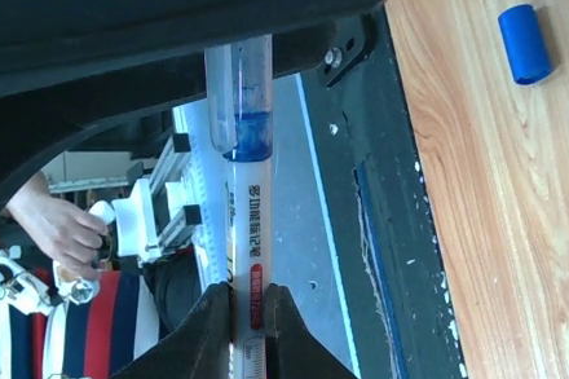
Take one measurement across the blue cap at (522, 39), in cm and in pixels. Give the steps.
Actual size: about 3.3 cm
Edge pixels: (513, 8), (535, 81)
Apparent size = sqrt((535 - 513)^2 + (81 - 8)^2) = 76 px
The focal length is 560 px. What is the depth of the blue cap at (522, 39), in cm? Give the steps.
Distance from the camera = focal length * actual size / apparent size = 560 * 3.3 / 76 = 24.3 cm
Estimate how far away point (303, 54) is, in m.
0.150
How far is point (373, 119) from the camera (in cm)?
36.9
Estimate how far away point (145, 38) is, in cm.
7.2
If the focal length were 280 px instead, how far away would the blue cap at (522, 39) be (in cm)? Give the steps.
Distance from the camera = focal length * actual size / apparent size = 280 * 3.3 / 76 = 12.2 cm
